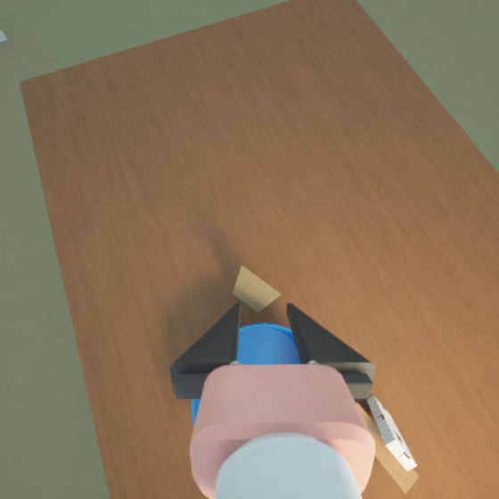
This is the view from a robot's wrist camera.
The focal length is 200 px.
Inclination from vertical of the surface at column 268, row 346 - 90 degrees
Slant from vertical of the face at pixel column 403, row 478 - 90 degrees
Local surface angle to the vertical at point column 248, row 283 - 15 degrees
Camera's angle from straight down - 14 degrees
